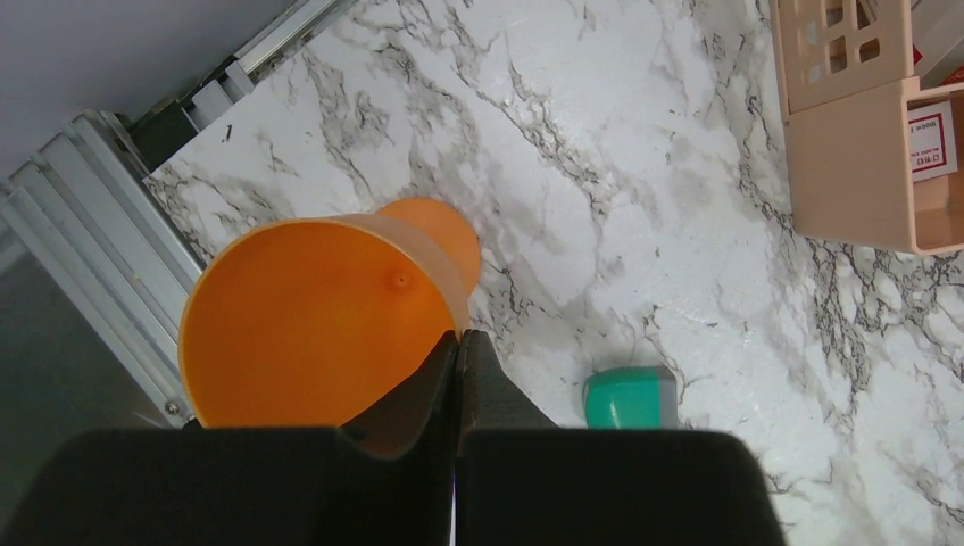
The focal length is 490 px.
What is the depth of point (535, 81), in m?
0.280
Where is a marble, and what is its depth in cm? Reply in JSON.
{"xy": [571, 114], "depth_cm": 28.2}
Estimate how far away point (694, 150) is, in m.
0.279
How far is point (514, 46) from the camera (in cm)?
27.8
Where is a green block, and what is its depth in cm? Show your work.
Location: (631, 393)
Edge pixels: (584, 400), (675, 396)
Span in pixels = sqrt((675 - 584)^2 + (400 - 396)^2) = 91 px
True span: about 5.2 cm
Distance from the camera = focal length * true span / span in pixels = 490 * 5.2 / 91 = 28.0 cm
